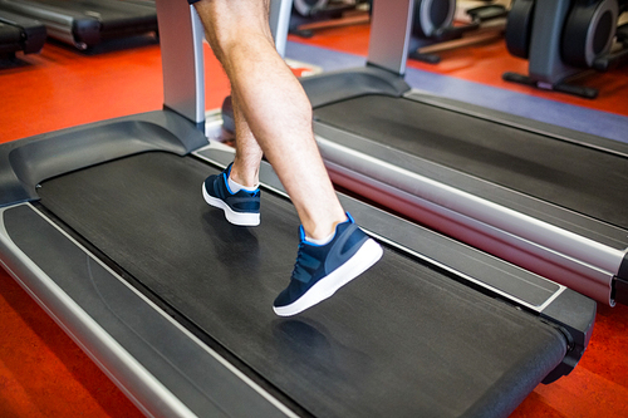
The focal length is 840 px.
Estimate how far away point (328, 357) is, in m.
1.94
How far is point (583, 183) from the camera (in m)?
2.81
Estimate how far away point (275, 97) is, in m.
1.82
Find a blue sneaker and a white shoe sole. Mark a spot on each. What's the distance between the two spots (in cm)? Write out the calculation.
Blue sneaker: pixel (327, 267), depth: about 188.1 cm
White shoe sole: pixel (334, 279), depth: about 190.1 cm
Gap across the image: about 3.2 cm
Depth gap = 190.1 - 188.1 = 2.0 cm
Distance = sqrt(gap across the image^2 + depth gap^2) = sqrt(3.2^2 + 2.0^2) = 3.8 cm
